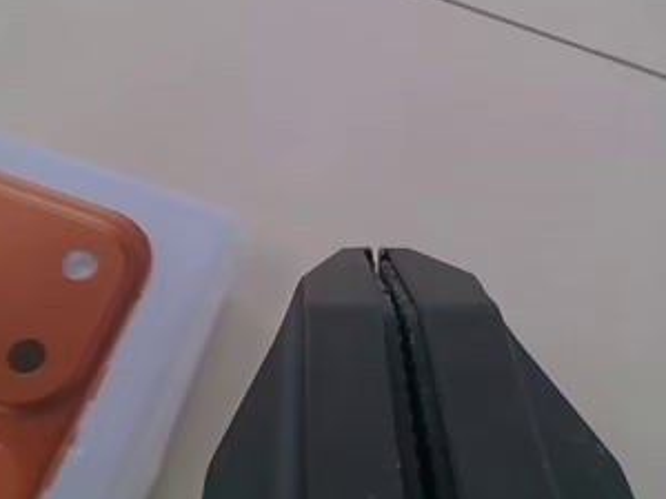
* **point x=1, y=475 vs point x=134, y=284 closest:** point x=1, y=475
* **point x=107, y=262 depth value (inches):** 6
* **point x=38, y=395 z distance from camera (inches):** 6
